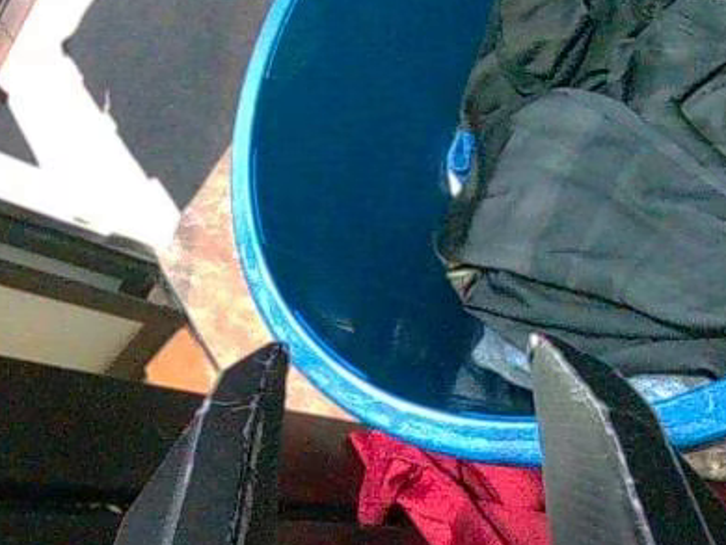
**Is pixel (259, 490) more distant from the camera than 60 mm? Format: JSON**
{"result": true}

**Estimate, in the real 3D scene, the distance from pixel (321, 138) to the red cloth seen at (457, 506). [mm] Format: JSON**
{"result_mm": 216}

**The red cloth seen at (457, 506) is how far from the camera? [mm] Format: JSON**
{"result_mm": 430}

**i need the depth for pixel (311, 350)
[mm] Format: JSON**
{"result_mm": 291}

**From this vantage point, how far off is pixel (15, 491)? [mm] Format: JSON**
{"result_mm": 318}

